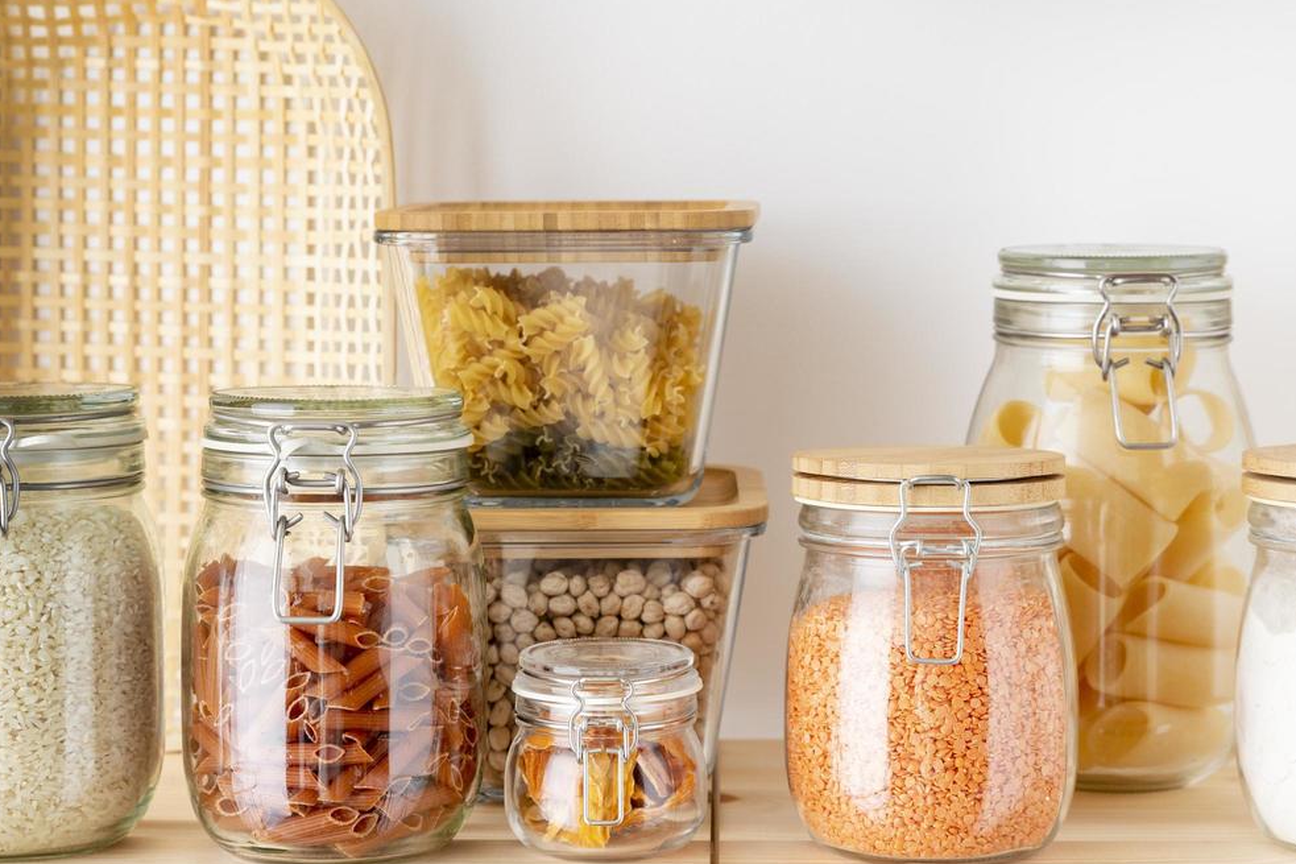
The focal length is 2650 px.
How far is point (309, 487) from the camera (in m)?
0.99
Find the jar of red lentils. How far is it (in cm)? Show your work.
Position in the image: (928, 653)
Endpoints: (924, 451), (936, 862)
Apparent size = sqrt((936 - 924)^2 + (862 - 451)^2) = 411 px
Physical size ≈ 15.2 cm
Distance = focal length * physical size / apparent size = 2650 * 15.2 / 411 = 98.0 cm
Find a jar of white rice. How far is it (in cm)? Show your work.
Position in the image: (8, 621)
Endpoints: (8, 855), (12, 385)
Apparent size = sqrt((12 - 8)^2 + (855 - 385)^2) = 470 px
Physical size ≈ 17.4 cm
Distance = focal length * physical size / apparent size = 2650 * 17.4 / 470 = 98.1 cm
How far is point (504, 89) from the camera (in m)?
1.21
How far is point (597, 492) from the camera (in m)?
1.06
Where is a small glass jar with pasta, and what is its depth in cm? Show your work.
Position in the image: (1134, 490)
Endpoints: (1102, 246), (1172, 785)
Apparent size = sqrt((1172 - 1102)^2 + (785 - 246)^2) = 544 px
Physical size ≈ 22.0 cm
Distance = focal length * physical size / apparent size = 2650 * 22.0 / 544 = 107.2 cm
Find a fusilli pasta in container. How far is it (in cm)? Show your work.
Position in the image: (572, 337)
Endpoints: (379, 240), (708, 402)
Apparent size = sqrt((708 - 379)^2 + (402 - 240)^2) = 367 px
Physical size ≈ 14.6 cm
Distance = focal length * physical size / apparent size = 2650 * 14.6 / 367 = 105.4 cm
